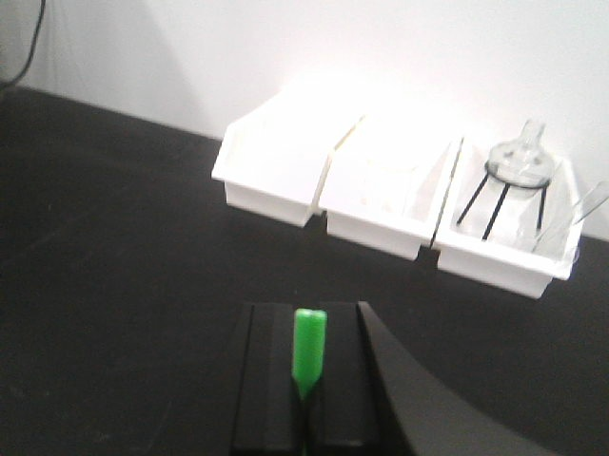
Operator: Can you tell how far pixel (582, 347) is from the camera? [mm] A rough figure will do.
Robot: Roughly 541 millimeters from the viewpoint.
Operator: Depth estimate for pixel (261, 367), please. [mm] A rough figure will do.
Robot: 93 millimeters or so.
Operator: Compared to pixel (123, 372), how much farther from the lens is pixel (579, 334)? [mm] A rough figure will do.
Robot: 115 millimeters.
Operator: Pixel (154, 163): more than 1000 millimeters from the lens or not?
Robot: no
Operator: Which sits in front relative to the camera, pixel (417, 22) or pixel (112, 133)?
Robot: Pixel (417, 22).
